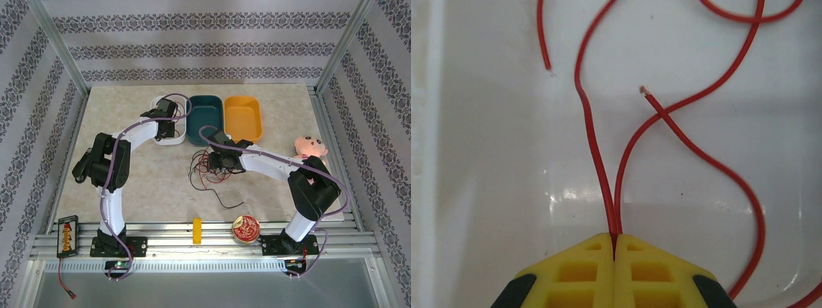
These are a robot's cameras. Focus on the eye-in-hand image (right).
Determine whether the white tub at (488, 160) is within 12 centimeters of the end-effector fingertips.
Yep.
